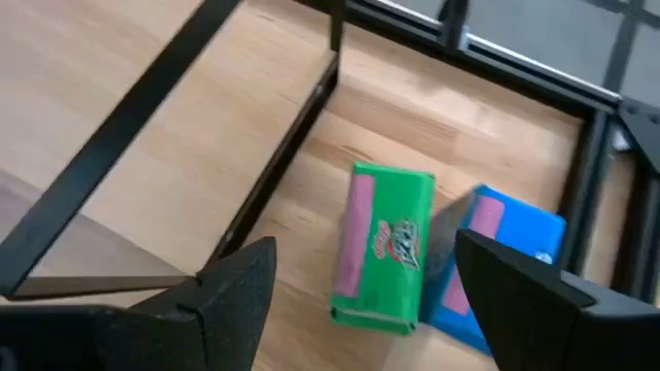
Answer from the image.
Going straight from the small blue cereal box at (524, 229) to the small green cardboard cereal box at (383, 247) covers 3 inches.
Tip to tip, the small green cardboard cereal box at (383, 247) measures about 3 inches.
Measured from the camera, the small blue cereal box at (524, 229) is 6 inches away.
